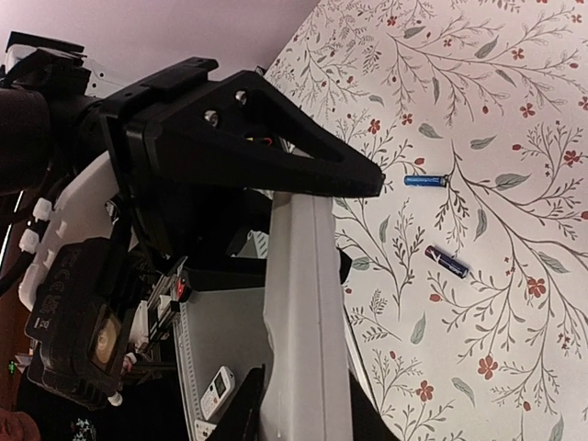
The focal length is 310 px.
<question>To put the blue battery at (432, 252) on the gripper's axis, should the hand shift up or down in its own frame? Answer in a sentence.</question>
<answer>In the end effector's frame, the vertical direction toward the blue battery at (432, 252) is down.</answer>
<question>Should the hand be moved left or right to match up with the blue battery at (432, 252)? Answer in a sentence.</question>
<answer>Compared with the jaws, the blue battery at (432, 252) is off to the right.</answer>
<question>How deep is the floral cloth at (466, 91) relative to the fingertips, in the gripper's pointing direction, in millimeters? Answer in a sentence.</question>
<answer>The gripper's remaining advance to be level with the floral cloth at (466, 91) is 224 mm.</answer>
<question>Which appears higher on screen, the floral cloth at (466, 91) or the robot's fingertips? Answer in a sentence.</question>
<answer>The floral cloth at (466, 91) is higher in the photo.</answer>
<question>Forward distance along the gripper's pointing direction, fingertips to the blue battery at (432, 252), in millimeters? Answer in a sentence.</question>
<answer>The gripper's remaining advance to be level with the blue battery at (432, 252) is 162 mm.</answer>
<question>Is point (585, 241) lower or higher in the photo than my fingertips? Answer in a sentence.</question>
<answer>Point (585, 241) is higher in the photo.</answer>
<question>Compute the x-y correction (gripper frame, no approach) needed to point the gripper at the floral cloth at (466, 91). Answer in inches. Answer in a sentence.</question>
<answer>To line the gripper up with the floral cloth at (466, 91) in its own frame, it should move 6.6 in to the right and 3.6 in up.</answer>
